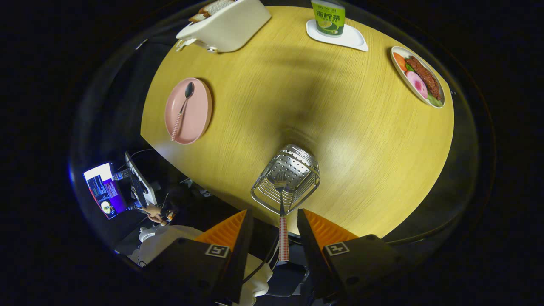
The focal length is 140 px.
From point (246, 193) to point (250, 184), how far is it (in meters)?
0.033

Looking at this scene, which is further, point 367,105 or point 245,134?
point 245,134

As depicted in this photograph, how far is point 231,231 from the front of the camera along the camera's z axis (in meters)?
0.092

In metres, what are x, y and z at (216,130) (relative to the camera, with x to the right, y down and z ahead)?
(-0.143, -0.077, 0.307)

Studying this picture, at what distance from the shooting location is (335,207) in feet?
0.887

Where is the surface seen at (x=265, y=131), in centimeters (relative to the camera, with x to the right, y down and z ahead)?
(-2.0, -6.2, 27.4)

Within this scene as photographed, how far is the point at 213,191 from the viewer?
14.50 inches

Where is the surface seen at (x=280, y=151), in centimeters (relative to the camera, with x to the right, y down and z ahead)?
(0.9, -1.5, 26.7)

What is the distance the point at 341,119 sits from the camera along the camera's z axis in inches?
8.97

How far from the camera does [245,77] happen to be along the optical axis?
0.842 ft

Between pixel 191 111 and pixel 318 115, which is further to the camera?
pixel 191 111

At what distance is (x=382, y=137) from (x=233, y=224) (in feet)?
0.948

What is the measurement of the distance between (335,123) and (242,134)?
19.1cm

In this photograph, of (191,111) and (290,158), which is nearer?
(290,158)

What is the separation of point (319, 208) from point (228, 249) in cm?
26.0

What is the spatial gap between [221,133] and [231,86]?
0.131 meters

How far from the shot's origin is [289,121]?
25.7 cm

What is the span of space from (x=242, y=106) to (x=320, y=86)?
0.545ft

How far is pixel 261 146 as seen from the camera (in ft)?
0.935

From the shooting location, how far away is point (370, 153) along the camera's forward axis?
0.225 m

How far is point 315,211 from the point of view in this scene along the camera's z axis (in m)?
0.285
